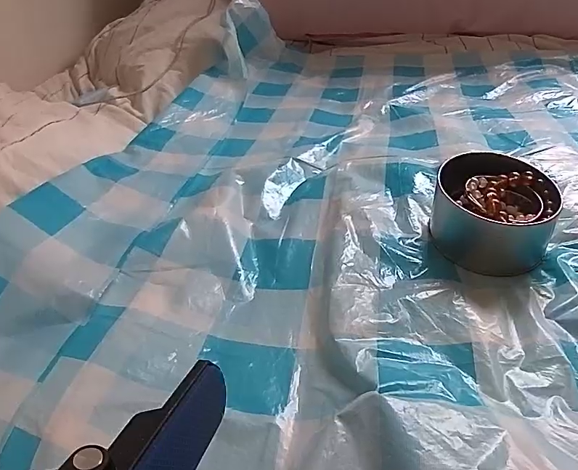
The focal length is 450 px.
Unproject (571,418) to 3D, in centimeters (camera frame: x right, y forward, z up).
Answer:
(13.9, 18.2, -9.6)

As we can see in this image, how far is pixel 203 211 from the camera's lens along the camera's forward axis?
37.7cm

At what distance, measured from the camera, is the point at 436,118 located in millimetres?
535

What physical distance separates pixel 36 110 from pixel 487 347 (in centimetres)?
53.4

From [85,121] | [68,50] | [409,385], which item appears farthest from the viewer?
[68,50]

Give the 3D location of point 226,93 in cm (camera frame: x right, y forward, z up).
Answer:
(-9.8, 63.6, 20.5)

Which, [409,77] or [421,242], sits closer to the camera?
[421,242]

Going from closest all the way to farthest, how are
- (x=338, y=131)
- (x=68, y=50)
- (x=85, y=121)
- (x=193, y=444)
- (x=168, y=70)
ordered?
(x=193, y=444) < (x=85, y=121) < (x=338, y=131) < (x=168, y=70) < (x=68, y=50)

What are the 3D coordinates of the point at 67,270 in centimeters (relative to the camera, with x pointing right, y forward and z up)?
(-15.3, 27.8, -2.3)

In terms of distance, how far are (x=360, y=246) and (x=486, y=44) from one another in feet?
2.308

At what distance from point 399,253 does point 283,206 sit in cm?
12.2

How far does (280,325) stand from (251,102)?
18.32 inches

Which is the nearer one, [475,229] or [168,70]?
[475,229]

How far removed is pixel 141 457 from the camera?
7.7cm

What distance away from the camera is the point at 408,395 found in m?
0.200

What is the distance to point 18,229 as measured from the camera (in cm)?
28.0

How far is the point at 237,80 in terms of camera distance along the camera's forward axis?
67.2 cm

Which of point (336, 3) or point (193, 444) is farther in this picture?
point (336, 3)

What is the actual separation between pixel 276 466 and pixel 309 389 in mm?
54

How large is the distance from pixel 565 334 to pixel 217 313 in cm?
22.2

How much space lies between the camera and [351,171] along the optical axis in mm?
422

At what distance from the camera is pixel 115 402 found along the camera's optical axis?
0.679ft

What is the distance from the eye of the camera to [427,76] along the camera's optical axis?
72.3cm
